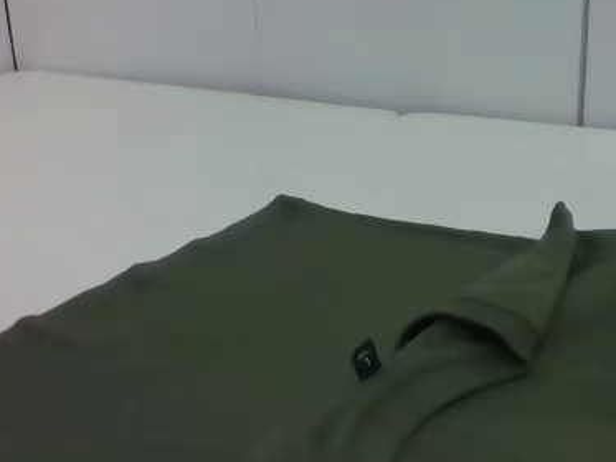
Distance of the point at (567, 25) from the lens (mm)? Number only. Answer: 932
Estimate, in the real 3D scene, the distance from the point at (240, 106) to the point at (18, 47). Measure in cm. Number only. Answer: 39.7
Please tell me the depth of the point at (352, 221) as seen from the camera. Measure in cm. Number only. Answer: 65.1
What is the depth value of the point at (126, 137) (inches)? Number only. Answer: 38.5
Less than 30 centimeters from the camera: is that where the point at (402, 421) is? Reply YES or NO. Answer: NO
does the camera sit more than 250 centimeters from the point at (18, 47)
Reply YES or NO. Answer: NO
